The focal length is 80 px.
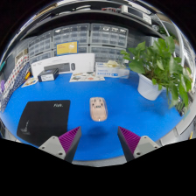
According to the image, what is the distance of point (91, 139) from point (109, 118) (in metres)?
0.094

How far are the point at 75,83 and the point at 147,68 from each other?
430 mm

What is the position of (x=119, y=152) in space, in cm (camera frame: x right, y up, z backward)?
(5.8, -14.9, -16.2)

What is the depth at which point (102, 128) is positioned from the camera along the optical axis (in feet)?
0.733

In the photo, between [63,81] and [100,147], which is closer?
[100,147]

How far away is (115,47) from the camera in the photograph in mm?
482

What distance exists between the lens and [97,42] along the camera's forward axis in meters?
0.445

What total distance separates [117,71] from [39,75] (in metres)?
0.533

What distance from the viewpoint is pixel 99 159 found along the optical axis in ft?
0.483

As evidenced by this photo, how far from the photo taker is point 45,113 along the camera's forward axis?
0.240 metres

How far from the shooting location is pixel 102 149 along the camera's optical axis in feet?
0.561

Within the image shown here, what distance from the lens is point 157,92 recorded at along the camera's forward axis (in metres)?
0.287

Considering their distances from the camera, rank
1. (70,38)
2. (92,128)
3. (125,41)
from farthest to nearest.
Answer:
(125,41), (70,38), (92,128)

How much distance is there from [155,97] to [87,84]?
0.374 meters

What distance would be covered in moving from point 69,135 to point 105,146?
0.384 ft

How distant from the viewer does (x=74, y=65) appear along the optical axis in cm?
48.1

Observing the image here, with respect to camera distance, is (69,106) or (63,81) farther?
(63,81)

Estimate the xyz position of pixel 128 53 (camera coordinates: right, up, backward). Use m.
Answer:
(0.150, 0.220, -0.316)

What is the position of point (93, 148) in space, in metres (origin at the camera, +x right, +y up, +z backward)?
(-0.013, -0.135, -0.172)

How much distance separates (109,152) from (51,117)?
0.221m

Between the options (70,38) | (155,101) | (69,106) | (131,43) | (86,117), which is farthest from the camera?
(131,43)

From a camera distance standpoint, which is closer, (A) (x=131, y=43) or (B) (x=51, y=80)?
(B) (x=51, y=80)

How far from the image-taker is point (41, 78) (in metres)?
0.408
